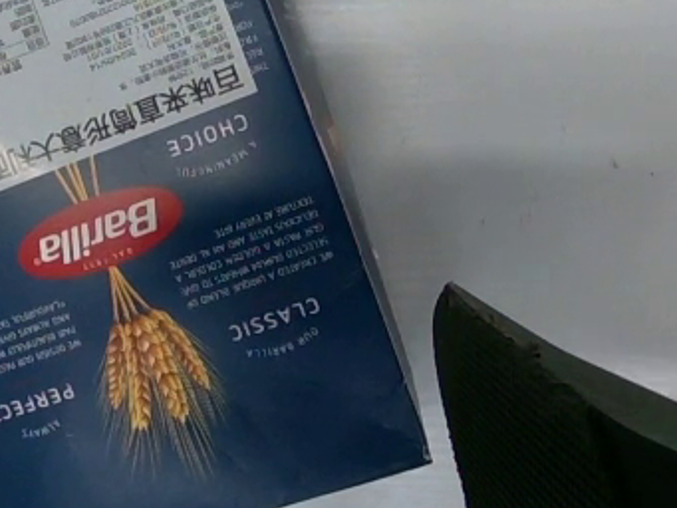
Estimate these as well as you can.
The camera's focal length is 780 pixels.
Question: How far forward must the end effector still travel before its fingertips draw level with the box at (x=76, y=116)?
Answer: 8.1 cm

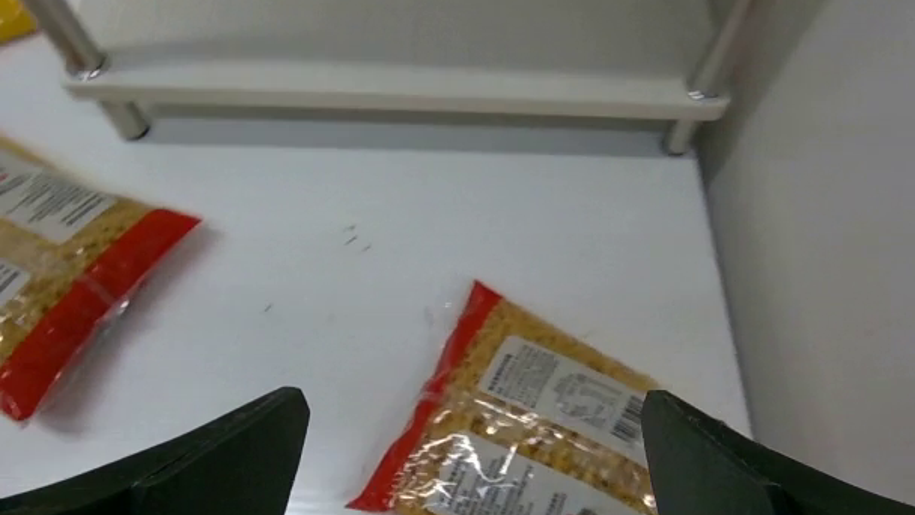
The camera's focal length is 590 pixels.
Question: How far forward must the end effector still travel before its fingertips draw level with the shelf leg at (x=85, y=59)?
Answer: 32.6 cm

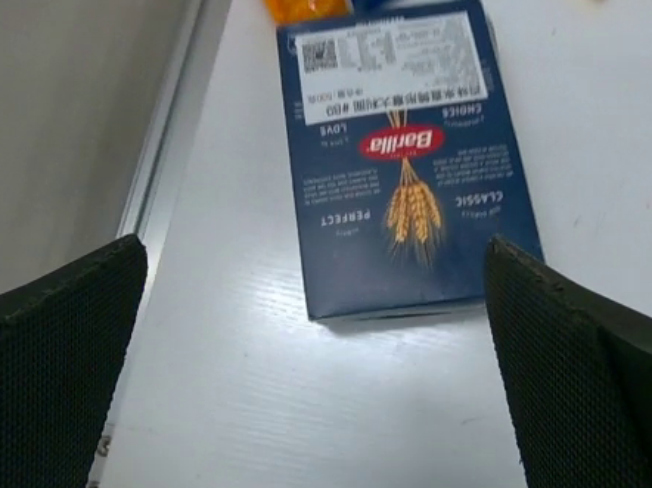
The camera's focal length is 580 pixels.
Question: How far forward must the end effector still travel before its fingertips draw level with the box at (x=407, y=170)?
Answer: 14.1 cm

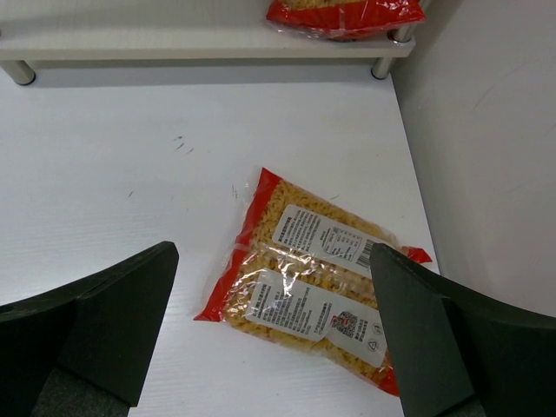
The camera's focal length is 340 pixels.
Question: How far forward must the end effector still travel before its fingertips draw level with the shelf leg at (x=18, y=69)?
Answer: 29.1 cm

